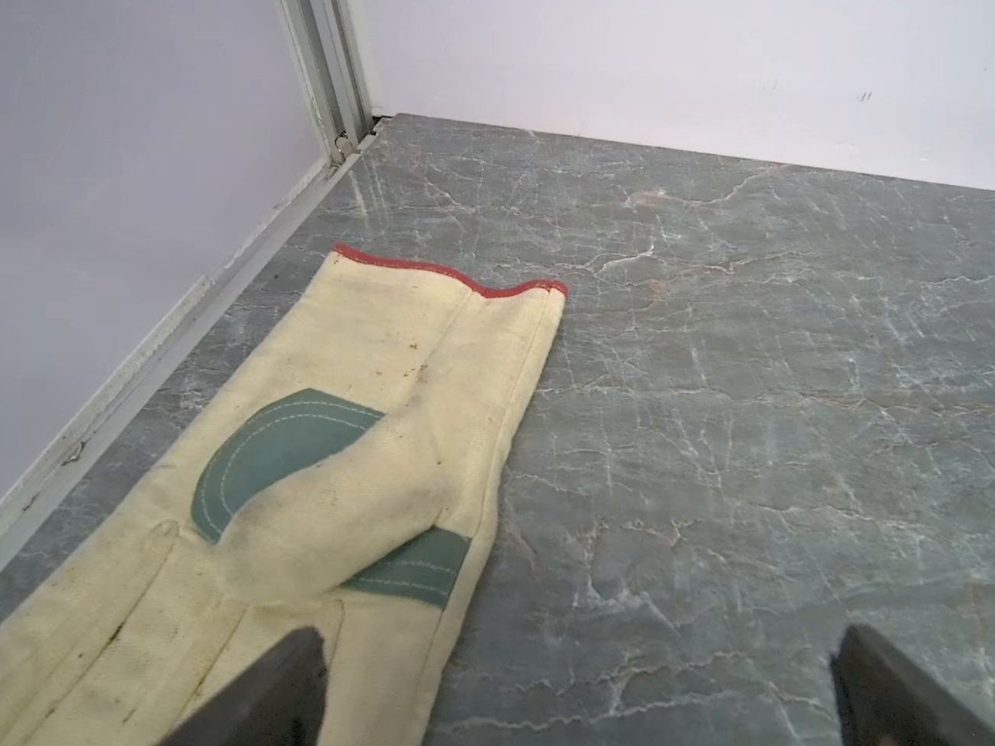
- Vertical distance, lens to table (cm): 19
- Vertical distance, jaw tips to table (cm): 9
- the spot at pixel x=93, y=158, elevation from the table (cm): 5
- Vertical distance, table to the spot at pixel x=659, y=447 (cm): 0
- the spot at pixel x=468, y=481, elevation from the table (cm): 2
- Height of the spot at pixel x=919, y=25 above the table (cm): 8
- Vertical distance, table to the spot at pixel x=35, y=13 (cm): 11
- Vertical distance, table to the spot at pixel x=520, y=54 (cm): 4
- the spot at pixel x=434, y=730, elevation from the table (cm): 0
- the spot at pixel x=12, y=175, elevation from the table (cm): 6
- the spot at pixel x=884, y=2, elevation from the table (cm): 9
